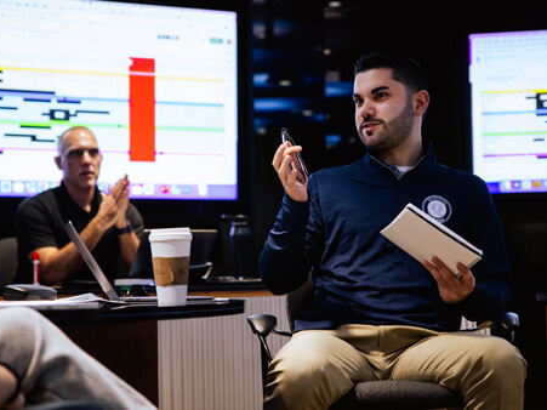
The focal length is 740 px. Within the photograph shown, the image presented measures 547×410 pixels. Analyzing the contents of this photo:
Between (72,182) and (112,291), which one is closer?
(112,291)

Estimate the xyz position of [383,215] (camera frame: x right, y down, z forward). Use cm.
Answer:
(34, 3, 232)

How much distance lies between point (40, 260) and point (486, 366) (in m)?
1.88

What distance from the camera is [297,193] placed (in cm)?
214

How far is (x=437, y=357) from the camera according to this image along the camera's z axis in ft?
6.52

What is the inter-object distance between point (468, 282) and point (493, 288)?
0.23 meters

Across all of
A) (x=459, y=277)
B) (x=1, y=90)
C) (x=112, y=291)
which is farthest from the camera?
(x=1, y=90)

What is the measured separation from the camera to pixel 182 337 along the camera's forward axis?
2935 mm

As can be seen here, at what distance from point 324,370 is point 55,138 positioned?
1.69 m

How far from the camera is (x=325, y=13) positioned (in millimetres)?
3714

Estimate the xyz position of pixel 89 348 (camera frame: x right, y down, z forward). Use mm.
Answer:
(-551, 430, 2209)

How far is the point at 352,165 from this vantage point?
98.9 inches

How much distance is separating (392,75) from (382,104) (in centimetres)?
11

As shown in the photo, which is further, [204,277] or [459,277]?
[204,277]

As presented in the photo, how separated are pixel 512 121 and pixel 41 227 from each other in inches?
79.9

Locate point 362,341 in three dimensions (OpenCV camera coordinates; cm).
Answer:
(25, 39, 212)

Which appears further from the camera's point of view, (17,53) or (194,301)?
(17,53)

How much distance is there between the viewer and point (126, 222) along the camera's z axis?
3166mm

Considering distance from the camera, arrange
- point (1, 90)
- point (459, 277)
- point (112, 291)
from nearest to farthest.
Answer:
point (112, 291) < point (459, 277) < point (1, 90)

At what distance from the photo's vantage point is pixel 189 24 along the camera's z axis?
127 inches

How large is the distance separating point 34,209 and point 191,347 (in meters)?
0.85

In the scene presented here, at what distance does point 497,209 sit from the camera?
11.0ft

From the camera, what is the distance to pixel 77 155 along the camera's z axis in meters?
2.93
